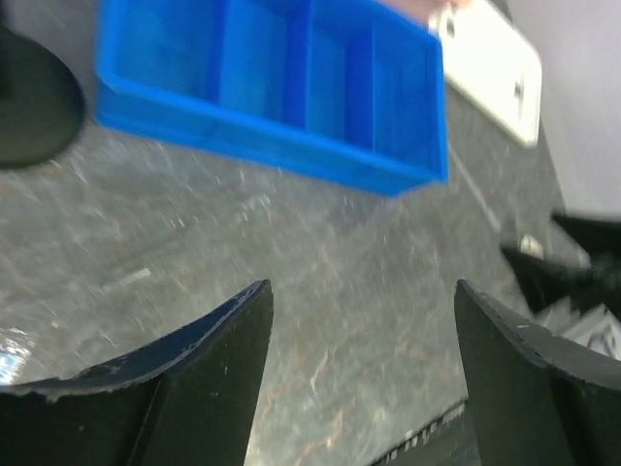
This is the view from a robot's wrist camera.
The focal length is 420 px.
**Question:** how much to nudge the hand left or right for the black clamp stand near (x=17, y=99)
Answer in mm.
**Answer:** 256 mm left.

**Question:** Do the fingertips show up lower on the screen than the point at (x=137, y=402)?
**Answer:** No.

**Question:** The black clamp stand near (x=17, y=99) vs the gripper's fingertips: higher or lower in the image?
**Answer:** Higher.

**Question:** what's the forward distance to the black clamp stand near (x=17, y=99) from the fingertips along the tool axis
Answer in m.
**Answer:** 0.193 m.

